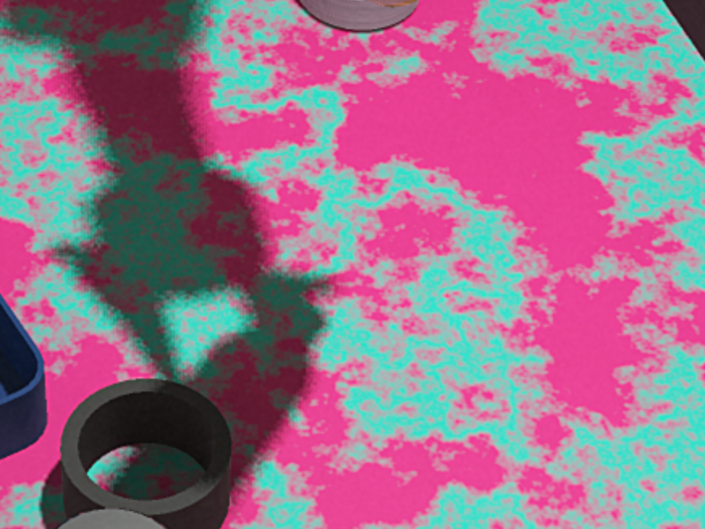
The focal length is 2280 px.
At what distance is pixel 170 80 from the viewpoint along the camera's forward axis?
152.9 cm

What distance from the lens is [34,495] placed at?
50.97 inches

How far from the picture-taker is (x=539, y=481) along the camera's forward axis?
1.325 metres

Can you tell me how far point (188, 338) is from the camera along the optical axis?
1379 mm

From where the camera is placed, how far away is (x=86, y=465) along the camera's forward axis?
130.1 cm
